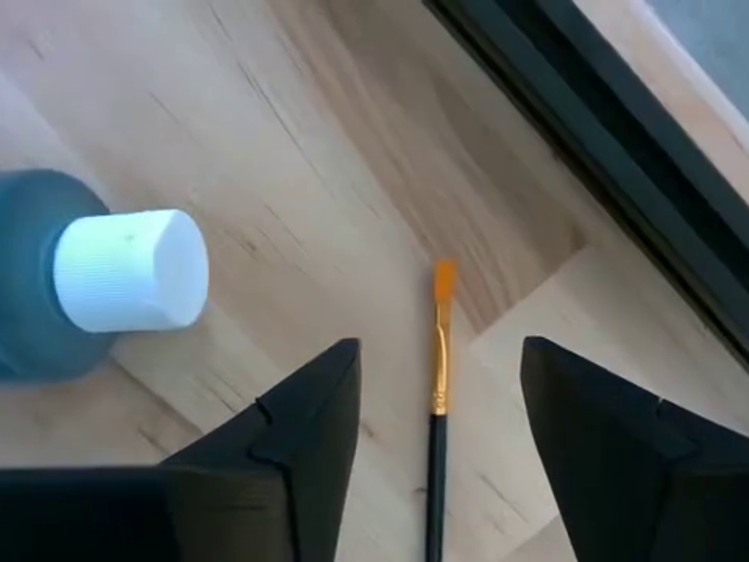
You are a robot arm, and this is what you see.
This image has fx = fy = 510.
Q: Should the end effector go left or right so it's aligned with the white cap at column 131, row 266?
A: left
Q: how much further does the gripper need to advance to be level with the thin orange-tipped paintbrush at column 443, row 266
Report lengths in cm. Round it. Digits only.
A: 3
